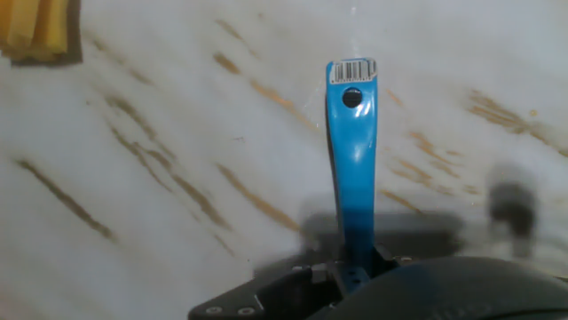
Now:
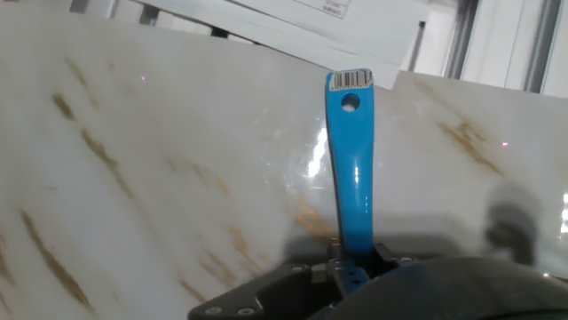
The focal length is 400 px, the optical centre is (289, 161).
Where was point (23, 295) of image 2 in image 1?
[238, 237]
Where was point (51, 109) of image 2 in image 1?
[216, 68]
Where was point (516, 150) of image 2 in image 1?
out of view
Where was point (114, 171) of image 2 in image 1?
[290, 108]
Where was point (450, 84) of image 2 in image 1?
out of view
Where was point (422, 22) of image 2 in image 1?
out of view
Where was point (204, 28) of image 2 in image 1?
out of view
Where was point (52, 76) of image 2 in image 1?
[209, 38]
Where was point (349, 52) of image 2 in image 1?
out of view
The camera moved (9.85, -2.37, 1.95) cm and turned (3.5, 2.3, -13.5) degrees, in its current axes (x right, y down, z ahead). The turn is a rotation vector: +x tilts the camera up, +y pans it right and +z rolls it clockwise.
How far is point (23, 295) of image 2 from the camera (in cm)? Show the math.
Match in image 1: (238, 237)
Lens distortion: small
Without the rotation = (238, 237) rotated by (-3.5, -2.3, 13.5) degrees = (201, 247)
Shift in x = 201 - 23 = 178 px
Pixels from centre = 201 - 289 = -88 px
Depth = (focal length * move right - pixels from centre * move ahead) / shift = (400 * 9.85 - (-88) * 1.95) / 178 = (3940 - (-171.6)) / 178 = 4111.6 / 178 = 23.1 cm
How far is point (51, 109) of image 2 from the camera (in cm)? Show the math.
Match in image 1: (216, 68)
Lens distortion: small
Without the rotation = (216, 68) rotated by (-3.5, -2.3, 13.5) degrees = (221, 76)
Shift in x = 221 - 51 = 170 px
Pixels from centre = 221 - 289 = -68 px
Depth = (focal length * move right - pixels from centre * move ahead) / shift = (400 * 9.85 - (-68) * 1.95) / 170 = (3940 - (-132.6)) / 170 = 4072.6 / 170 = 24.0 cm
